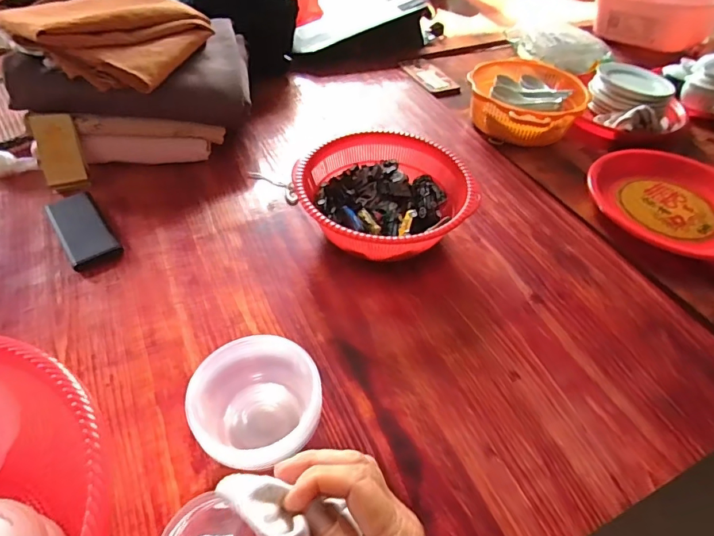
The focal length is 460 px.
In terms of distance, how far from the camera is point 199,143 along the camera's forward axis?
2.458 ft

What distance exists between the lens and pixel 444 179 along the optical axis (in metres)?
0.672

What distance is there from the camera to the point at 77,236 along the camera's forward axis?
0.624 metres

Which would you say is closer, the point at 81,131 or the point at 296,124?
the point at 81,131

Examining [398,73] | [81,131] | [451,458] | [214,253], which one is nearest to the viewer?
[451,458]

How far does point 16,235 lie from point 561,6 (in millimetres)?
1444

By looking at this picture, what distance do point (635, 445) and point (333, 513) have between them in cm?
39.1

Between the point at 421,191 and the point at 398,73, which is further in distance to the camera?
the point at 398,73

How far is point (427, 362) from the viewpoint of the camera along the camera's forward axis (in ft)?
1.742

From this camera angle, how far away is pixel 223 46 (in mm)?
780

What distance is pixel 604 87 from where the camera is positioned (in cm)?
91.2

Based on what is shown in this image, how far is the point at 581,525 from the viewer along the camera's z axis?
42.6cm

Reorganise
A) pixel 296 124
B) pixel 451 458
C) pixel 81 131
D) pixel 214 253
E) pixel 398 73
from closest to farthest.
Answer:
pixel 451 458 → pixel 214 253 → pixel 81 131 → pixel 296 124 → pixel 398 73

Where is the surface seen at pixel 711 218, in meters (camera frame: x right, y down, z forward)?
(0.552, -0.078, 0.719)

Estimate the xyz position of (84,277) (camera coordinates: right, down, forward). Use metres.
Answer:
(-0.351, 0.012, 0.594)

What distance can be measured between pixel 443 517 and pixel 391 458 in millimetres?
69

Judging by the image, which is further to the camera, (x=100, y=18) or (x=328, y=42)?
(x=328, y=42)

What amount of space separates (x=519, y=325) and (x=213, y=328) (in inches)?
14.69

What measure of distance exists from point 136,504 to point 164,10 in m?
0.717

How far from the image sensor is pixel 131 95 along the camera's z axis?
70.2 cm

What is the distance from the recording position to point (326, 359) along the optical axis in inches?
20.76

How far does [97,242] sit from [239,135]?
297mm

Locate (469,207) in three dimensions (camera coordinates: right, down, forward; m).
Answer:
(0.143, -0.077, 0.587)
